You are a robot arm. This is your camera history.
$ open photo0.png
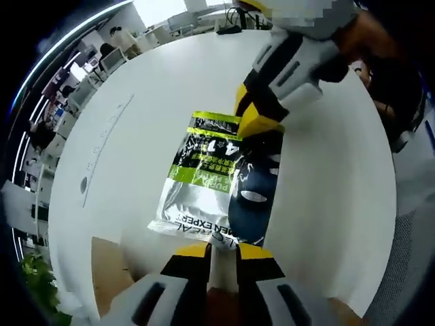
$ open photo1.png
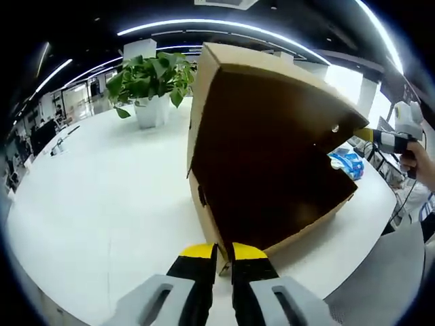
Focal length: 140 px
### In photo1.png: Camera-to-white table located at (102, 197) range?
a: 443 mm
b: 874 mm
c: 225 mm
c

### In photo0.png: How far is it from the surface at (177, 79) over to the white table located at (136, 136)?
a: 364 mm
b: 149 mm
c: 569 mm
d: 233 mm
b

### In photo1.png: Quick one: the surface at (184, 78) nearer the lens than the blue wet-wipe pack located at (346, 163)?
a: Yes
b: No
b

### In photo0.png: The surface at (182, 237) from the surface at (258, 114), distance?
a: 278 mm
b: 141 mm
b

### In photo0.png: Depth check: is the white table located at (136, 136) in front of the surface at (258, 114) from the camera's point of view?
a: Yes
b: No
b

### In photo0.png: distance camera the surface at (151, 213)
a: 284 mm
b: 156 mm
b

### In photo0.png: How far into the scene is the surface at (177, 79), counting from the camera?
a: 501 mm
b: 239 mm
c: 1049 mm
b

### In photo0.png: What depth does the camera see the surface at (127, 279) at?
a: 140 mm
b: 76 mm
b

